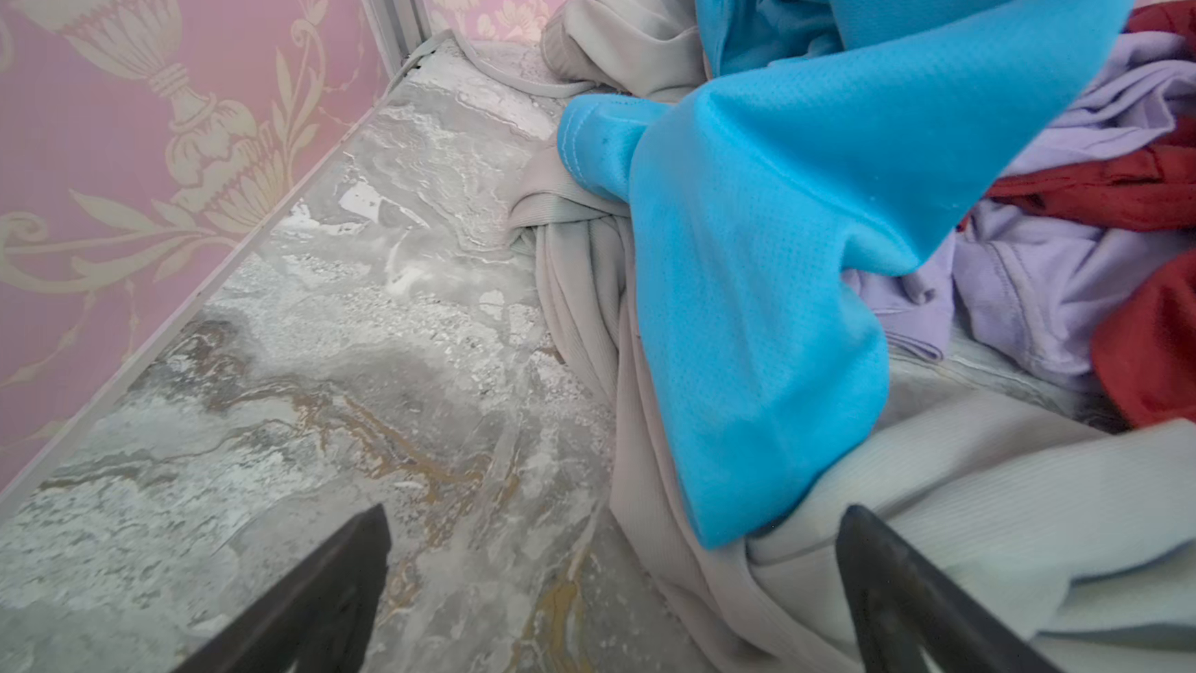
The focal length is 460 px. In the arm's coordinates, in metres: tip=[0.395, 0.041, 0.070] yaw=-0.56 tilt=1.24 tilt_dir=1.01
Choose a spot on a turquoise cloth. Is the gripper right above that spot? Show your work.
Turquoise cloth: at (912, 14)
Where the gripper would land: (608, 603)
Offset right in the image ≈ 0.086 m
Offset up in the image ≈ 0.104 m
Image right, in the arm's axes = (cos(yaw), sin(yaw)) = (cos(-0.56), sin(-0.56)) = (0.847, -0.531)
Image up, in the arm's axes = (-sin(yaw), cos(yaw)) = (0.531, 0.847)
Move = offset right × image right + offset up × image up = 0.086 × (0.847, -0.531) + 0.104 × (0.531, 0.847) = (0.128, 0.042) m
Goal = tip + move = (0.395, 0.041) + (0.128, 0.042) = (0.523, 0.083) m
Length of the move = √(0.128² + 0.042²) = 0.135 m
Lined up (within 0.02 m)? 0.135 ≥ 0.02, so no
